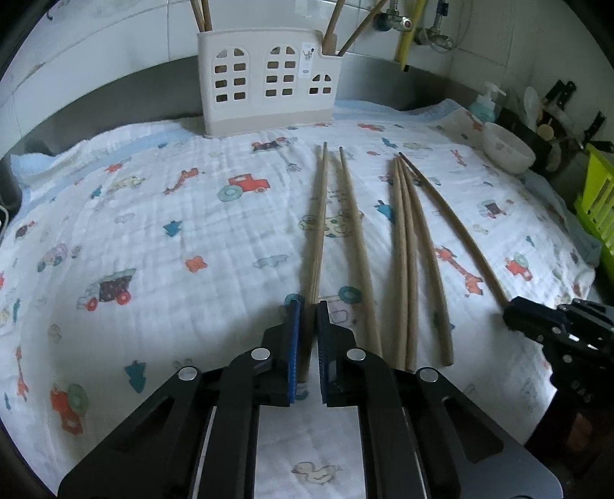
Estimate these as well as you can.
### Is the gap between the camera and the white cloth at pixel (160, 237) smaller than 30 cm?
yes

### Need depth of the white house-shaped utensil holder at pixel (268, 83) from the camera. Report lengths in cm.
~23.3 cm

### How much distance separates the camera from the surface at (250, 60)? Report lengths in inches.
~7.9 in

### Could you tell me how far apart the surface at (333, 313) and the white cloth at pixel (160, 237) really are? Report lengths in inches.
~5.3 in

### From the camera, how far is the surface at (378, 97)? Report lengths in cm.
~40.9 cm

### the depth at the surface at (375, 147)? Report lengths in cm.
~27.4 cm

